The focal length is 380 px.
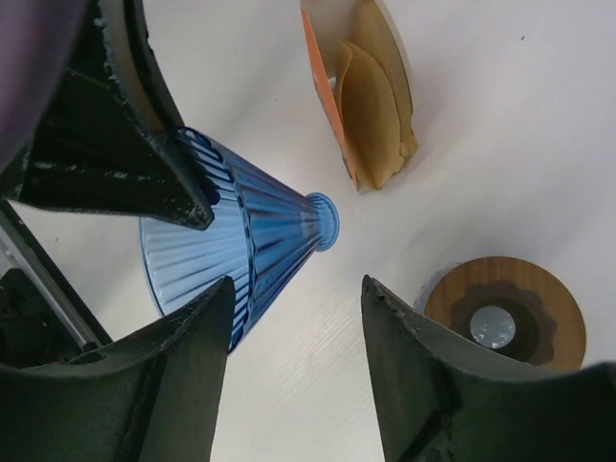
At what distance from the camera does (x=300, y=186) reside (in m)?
0.404

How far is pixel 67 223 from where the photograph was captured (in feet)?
1.574

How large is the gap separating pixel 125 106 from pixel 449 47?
359mm

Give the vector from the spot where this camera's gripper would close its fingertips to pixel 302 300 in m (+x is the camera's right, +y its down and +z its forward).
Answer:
(-0.002, 0.048, 0.241)

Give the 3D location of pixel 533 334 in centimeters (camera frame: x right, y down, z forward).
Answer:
(14.8, 6.5, 24.4)

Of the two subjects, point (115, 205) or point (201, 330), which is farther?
point (115, 205)

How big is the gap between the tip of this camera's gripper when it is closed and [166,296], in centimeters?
7.8

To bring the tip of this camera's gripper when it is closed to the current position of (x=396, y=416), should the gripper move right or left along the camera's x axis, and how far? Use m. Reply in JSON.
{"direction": "right", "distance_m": 0.026}

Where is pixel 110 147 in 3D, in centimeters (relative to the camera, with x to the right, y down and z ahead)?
(-7.3, -3.2, 13.8)

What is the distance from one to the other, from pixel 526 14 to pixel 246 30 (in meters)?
0.298

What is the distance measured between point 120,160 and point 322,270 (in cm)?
26.8

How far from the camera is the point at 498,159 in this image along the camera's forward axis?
0.355 m

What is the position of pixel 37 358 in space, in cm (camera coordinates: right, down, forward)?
(-31.9, 14.6, 43.9)

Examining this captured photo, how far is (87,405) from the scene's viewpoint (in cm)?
4.8

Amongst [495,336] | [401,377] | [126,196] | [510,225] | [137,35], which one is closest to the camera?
[401,377]

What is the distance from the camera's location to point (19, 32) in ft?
0.307

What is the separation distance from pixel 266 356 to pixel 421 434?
33.4cm

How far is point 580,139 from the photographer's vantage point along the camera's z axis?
339mm

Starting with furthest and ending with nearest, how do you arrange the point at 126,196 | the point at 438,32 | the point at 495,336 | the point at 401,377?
the point at 438,32, the point at 495,336, the point at 126,196, the point at 401,377

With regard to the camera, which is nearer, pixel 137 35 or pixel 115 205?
pixel 137 35

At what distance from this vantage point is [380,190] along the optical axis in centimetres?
38.1

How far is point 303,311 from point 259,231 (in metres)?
0.262

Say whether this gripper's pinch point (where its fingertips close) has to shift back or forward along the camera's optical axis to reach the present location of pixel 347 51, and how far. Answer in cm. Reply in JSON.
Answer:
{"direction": "forward", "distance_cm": 14.1}

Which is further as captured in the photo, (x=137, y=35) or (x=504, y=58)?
(x=504, y=58)

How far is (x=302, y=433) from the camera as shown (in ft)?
1.228

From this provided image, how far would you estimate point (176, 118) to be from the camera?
0.160 meters

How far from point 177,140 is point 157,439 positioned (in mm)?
117
